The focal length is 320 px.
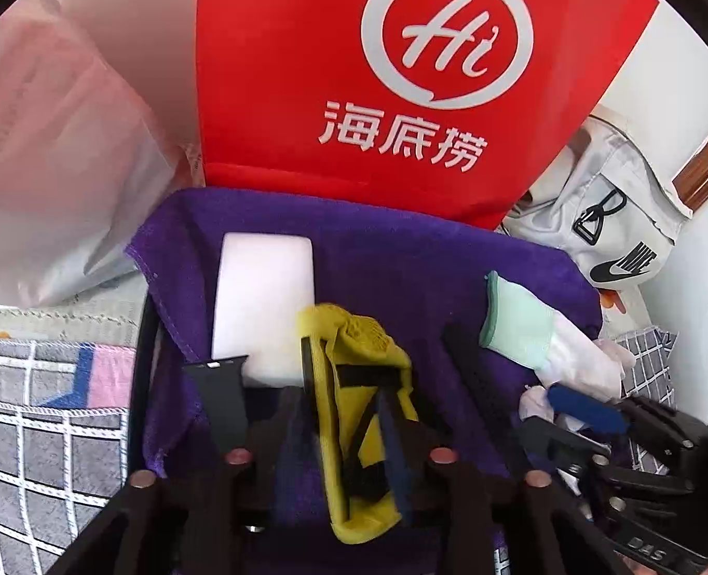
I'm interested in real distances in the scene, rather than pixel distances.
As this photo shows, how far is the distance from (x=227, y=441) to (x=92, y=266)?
122 millimetres

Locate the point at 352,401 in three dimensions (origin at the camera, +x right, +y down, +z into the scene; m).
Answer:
(-0.001, 0.048, 0.130)

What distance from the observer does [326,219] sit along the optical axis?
0.194m

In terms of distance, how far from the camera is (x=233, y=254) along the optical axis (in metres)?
0.161

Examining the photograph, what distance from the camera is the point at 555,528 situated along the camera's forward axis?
48mm

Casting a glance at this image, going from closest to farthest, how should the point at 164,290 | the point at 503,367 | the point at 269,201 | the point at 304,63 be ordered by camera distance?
the point at 304,63 < the point at 164,290 < the point at 269,201 < the point at 503,367

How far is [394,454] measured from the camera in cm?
8.5

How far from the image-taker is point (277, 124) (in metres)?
0.150

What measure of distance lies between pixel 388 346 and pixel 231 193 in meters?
0.126

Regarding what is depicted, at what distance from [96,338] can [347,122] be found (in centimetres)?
18.9

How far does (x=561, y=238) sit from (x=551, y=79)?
0.169 meters

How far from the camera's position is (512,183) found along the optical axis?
0.199 meters

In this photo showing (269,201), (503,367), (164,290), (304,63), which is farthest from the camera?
(503,367)

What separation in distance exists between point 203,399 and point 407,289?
14.6 centimetres

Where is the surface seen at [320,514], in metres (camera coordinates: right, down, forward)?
(-0.016, 0.115, 0.132)

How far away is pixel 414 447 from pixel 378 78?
0.155 meters

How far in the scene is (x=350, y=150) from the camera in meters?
0.169

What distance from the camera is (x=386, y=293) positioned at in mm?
210

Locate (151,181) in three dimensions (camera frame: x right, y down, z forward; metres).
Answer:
(-0.118, -0.066, 0.154)

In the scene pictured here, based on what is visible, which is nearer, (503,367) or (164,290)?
(164,290)

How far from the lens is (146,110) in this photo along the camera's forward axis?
0.432ft

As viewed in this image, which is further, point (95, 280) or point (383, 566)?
point (95, 280)
